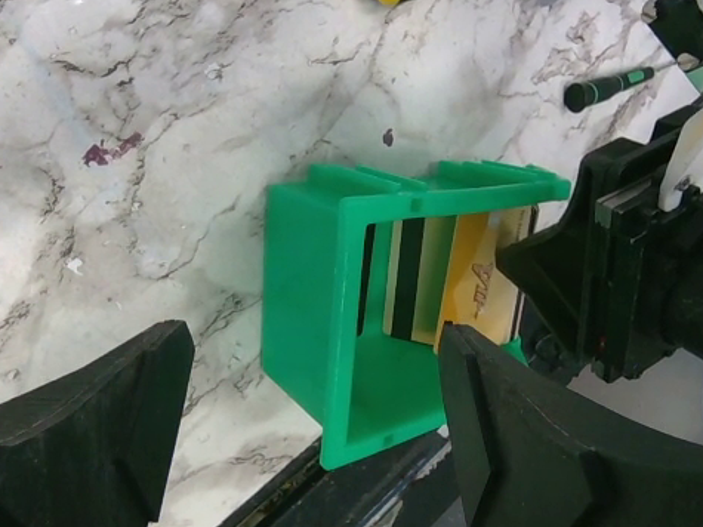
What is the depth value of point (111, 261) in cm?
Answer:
24.8 cm
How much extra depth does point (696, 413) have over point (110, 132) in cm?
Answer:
43.2 cm
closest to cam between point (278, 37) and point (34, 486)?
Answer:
Point (34, 486)
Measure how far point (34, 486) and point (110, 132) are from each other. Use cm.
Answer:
18.7 cm
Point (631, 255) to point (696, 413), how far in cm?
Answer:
56.9 cm
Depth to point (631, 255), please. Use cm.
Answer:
20.9 cm
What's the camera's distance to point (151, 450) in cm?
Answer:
12.0 cm
